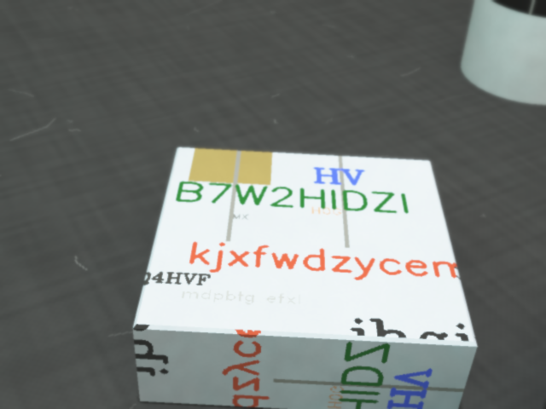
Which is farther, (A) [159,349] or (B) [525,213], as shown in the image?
(B) [525,213]

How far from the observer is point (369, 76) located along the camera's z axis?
346mm

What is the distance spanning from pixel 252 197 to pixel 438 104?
0.14 metres

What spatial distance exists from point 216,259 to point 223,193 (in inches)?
1.16

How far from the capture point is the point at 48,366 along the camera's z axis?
0.656 feet

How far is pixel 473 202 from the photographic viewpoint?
26.9 centimetres

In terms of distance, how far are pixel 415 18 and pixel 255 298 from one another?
0.27 m

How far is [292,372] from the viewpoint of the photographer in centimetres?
18.3

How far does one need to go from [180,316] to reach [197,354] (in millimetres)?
11

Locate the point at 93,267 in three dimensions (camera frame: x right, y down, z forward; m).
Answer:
(-0.056, 0.020, 0.232)

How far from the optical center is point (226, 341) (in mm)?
177

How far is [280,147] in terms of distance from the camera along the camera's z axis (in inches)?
11.53

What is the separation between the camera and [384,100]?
32.7 cm

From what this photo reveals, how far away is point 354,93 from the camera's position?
1.089 feet

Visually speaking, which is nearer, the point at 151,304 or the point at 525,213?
the point at 151,304

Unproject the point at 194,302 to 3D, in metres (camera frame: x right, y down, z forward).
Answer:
(-0.019, 0.024, 0.182)

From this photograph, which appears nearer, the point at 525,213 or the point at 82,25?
the point at 525,213
